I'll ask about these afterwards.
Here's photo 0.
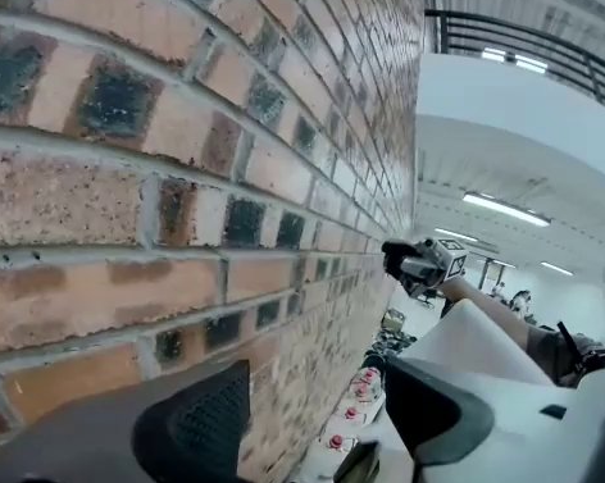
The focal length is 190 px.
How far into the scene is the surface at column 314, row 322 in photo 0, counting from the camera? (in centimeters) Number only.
40.8

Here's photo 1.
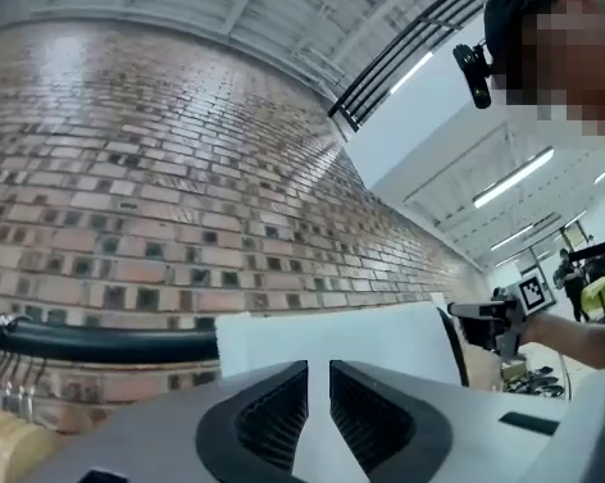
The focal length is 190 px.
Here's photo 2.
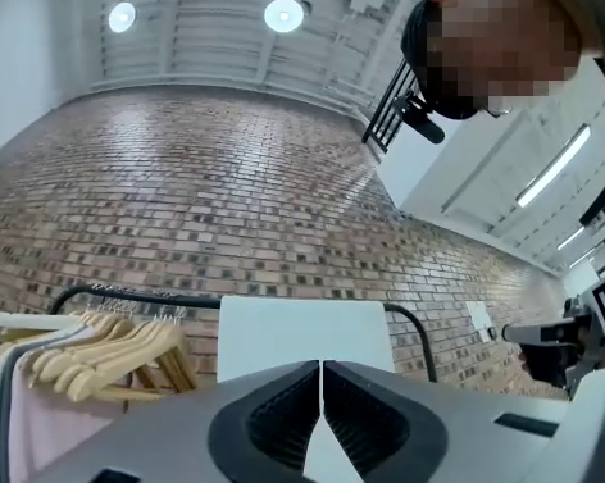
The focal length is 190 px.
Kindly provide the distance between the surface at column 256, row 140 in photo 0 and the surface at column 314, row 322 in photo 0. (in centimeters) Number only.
36.8

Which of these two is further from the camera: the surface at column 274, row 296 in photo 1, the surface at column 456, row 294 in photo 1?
surface at column 456, row 294 in photo 1

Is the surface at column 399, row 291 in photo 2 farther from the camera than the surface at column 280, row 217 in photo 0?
Yes

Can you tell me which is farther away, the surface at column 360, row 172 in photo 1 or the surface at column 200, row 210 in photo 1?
surface at column 360, row 172 in photo 1

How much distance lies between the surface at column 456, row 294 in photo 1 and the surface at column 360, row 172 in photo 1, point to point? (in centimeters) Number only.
161.4

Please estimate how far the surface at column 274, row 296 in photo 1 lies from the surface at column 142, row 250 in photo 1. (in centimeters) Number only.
35.6

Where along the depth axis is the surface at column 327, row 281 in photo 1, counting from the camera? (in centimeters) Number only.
66.9

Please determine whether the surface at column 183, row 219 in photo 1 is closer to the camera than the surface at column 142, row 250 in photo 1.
No

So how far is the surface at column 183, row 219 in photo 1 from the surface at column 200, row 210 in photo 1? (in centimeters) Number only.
6.0

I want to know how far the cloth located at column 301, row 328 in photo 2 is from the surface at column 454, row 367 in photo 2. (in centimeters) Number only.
99.1

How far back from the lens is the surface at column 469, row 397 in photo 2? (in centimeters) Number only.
4.1

